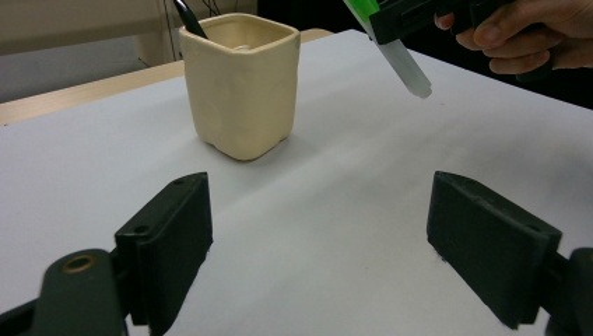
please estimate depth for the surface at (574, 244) 25.9 cm
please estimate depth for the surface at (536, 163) 34.4 cm
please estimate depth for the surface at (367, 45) 59.8 cm
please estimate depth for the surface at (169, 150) 31.2 cm
